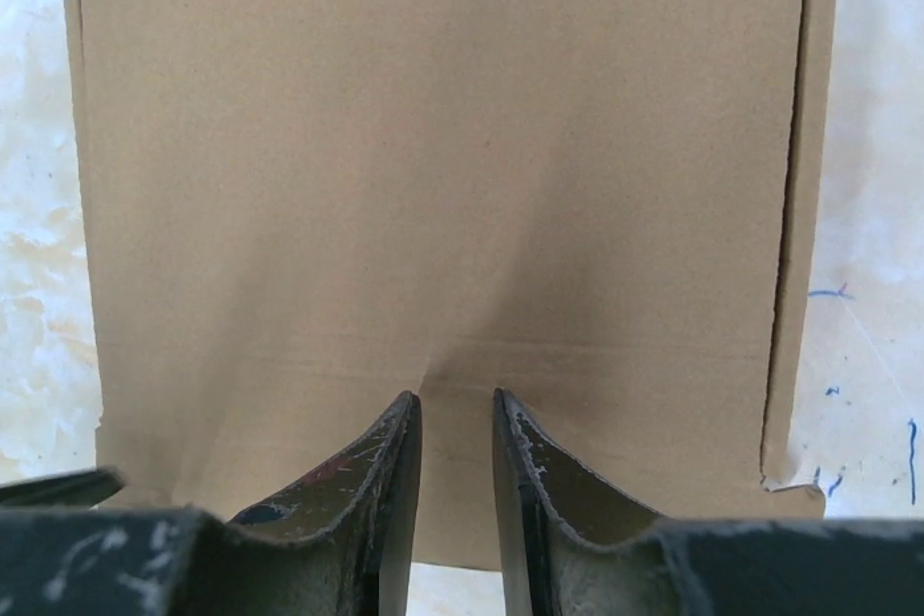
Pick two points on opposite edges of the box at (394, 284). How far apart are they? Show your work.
True size ≈ 21.3 cm
Opposite edges: (92, 284), (806, 284)
Size in the image = 806 - 92 = 714 px
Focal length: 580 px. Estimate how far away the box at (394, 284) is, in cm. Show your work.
Distance = focal length · true size / size in the image = 580 · 21.3 / 714 = 17.3 cm
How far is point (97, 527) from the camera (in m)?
0.03
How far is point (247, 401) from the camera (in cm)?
17.7
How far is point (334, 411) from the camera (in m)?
0.17
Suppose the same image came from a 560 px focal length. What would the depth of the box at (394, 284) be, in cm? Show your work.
Distance = focal length · true size / size in the image = 560 · 21.3 / 714 = 16.7 cm
